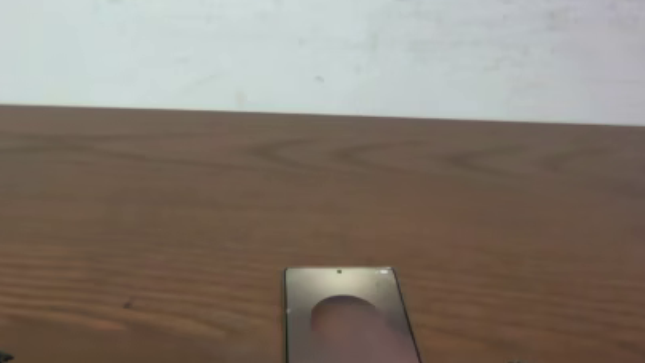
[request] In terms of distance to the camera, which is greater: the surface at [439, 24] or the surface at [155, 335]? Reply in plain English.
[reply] The surface at [439, 24] is the more distant one.
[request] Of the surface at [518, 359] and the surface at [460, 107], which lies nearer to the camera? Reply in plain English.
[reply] Pretty sure it's the surface at [518, 359].
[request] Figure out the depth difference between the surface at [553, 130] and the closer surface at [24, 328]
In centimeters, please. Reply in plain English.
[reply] Depth difference is 32.3 cm.
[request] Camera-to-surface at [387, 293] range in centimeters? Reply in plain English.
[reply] Looks like 35.0 cm.
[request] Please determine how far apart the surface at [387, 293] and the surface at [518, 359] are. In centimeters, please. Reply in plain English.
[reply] roughly 8.5 cm
